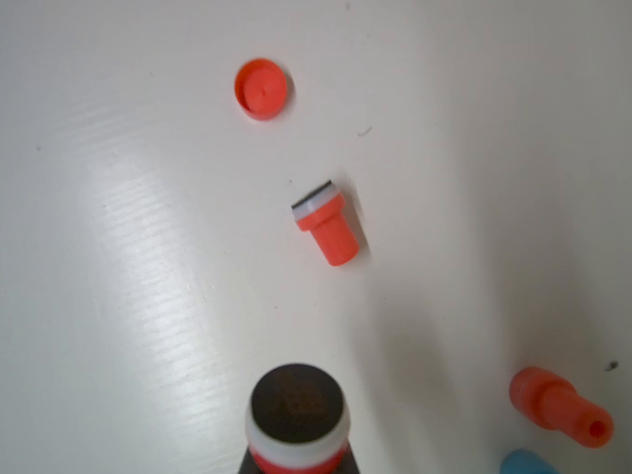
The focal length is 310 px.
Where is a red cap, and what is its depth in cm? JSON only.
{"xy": [261, 82], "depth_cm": 15.5}
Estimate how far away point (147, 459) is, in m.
0.172
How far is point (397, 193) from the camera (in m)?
0.162
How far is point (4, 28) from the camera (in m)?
0.156
